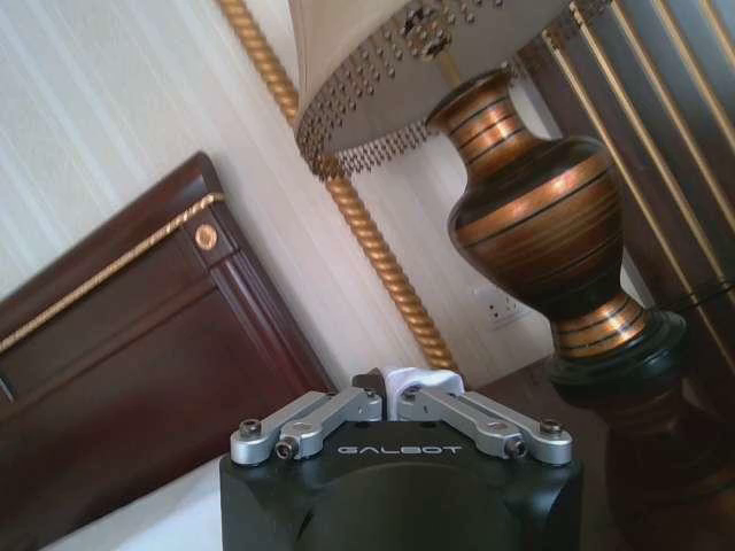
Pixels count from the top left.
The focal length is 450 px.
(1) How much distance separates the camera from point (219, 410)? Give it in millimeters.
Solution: That's 940 mm.
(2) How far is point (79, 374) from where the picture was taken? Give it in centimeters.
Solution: 98.8 cm.
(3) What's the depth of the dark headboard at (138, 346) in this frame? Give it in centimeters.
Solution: The camera is 95.7 cm from the dark headboard at (138, 346).
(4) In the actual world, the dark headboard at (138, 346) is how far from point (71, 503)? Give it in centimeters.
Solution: My estimate is 42.0 cm.
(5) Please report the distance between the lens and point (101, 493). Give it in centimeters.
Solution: Estimated at 100.1 cm.
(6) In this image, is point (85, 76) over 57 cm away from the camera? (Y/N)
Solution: Y
